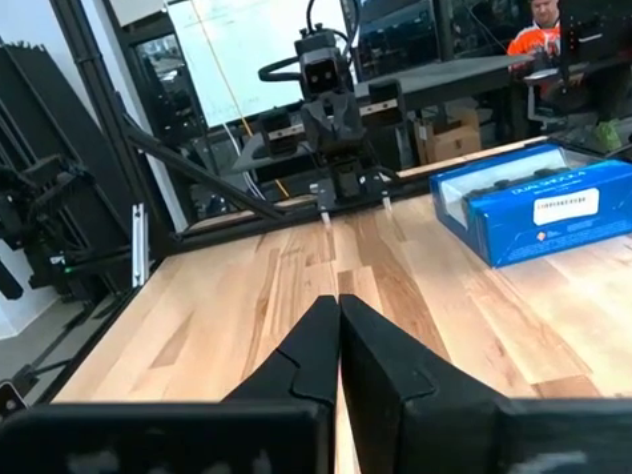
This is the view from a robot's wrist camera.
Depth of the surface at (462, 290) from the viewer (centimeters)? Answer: around 44.3 cm
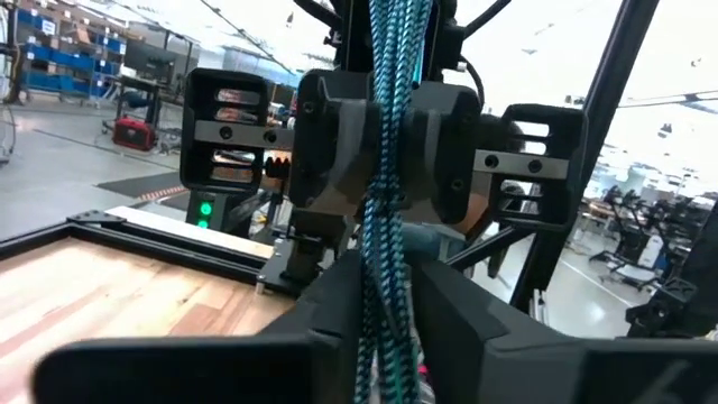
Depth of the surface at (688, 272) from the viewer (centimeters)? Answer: around 56.2 cm
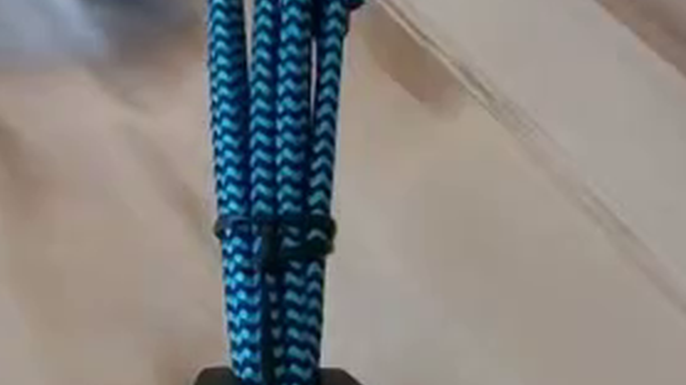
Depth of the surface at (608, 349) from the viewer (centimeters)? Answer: around 19.4 cm
